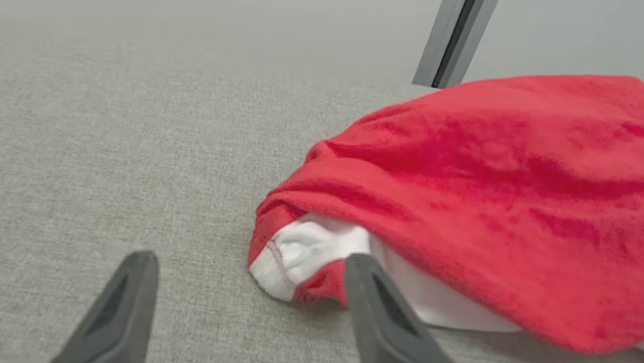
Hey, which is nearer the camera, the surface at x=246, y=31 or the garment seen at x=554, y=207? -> The garment seen at x=554, y=207, I think.
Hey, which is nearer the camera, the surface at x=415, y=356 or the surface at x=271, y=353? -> The surface at x=415, y=356, I think.
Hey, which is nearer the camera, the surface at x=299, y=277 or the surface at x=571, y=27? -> The surface at x=299, y=277, I think.
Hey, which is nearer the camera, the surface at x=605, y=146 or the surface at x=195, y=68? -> The surface at x=605, y=146, I think.
